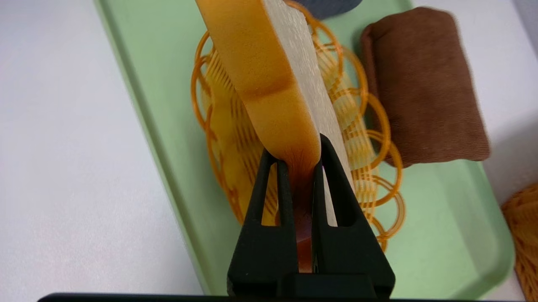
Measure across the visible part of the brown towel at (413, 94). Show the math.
Physical size ≈ 6.7 cm
Opposite edges: (382, 103), (470, 78)
Size in pixels = √((470 - 382)² + (103 - 78)²) = 91 px
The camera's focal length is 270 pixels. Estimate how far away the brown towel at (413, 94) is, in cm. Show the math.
Depth = focal length · physical size / size in pixels = 270 · 6.7 / 91 = 19.9 cm
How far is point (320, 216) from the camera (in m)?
0.08
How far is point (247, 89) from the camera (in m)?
0.09
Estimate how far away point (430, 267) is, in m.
0.24
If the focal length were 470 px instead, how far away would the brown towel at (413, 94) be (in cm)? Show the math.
Depth = focal length · physical size / size in pixels = 470 · 6.7 / 91 = 34.6 cm
